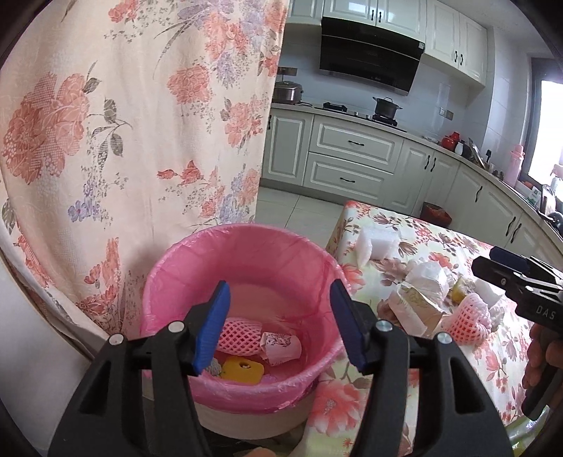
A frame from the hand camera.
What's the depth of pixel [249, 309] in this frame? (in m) roughly 0.375 m
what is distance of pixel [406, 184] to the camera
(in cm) roughly 157.5 cm
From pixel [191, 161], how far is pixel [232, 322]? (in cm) roughly 28.0 cm
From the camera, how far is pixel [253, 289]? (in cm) roughly 38.0 cm
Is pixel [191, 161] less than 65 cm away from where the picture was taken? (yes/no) yes
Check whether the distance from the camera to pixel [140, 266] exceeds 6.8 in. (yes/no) yes
